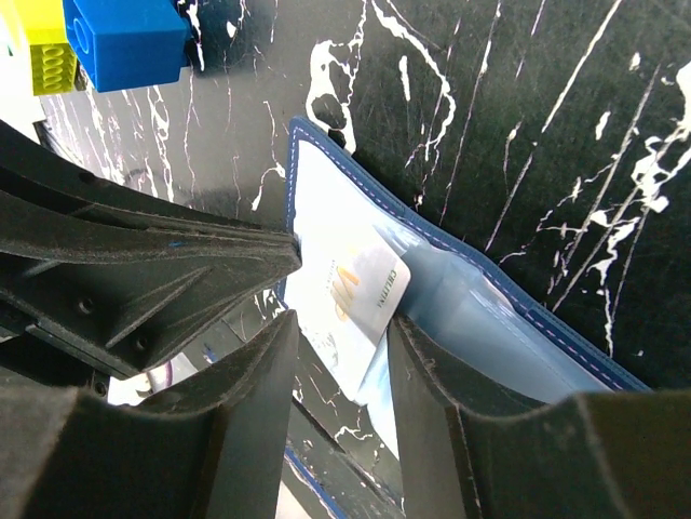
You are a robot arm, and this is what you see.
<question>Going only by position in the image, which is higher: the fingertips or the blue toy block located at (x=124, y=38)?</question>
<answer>The blue toy block located at (x=124, y=38)</answer>
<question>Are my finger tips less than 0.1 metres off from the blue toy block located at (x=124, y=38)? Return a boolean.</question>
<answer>False</answer>
